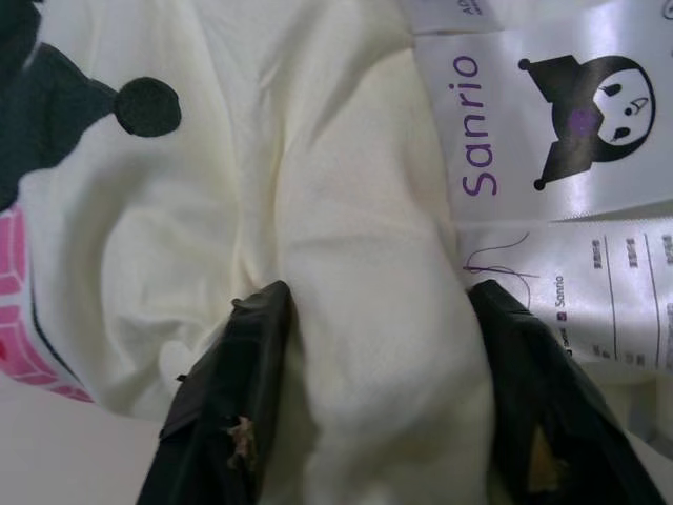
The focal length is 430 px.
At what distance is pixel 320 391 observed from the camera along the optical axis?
8.2 centimetres

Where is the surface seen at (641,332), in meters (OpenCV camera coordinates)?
(0.067, 0.019, 0.092)

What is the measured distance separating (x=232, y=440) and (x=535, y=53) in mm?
121

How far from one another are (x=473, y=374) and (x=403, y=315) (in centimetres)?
1.6

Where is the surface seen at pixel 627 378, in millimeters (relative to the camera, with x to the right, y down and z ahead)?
(68, 31, 99)

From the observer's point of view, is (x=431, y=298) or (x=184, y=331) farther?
(x=184, y=331)

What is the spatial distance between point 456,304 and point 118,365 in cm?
8.5

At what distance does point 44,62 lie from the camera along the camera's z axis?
0.118 m

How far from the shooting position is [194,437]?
63 millimetres

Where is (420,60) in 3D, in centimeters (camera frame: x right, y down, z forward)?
(2.3, -5.1, 11.7)

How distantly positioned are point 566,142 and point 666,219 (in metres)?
0.030

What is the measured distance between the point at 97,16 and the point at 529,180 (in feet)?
0.411

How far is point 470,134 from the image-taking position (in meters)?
0.114

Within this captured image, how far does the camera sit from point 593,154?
10.9cm

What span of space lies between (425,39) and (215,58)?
5.7 centimetres

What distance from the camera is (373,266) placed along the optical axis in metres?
0.088

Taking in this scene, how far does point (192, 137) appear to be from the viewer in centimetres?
11.2

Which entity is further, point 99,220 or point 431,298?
point 99,220

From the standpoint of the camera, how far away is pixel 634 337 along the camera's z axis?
9.3cm

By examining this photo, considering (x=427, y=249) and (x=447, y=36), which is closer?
(x=427, y=249)

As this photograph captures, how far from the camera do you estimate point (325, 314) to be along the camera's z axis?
0.088m
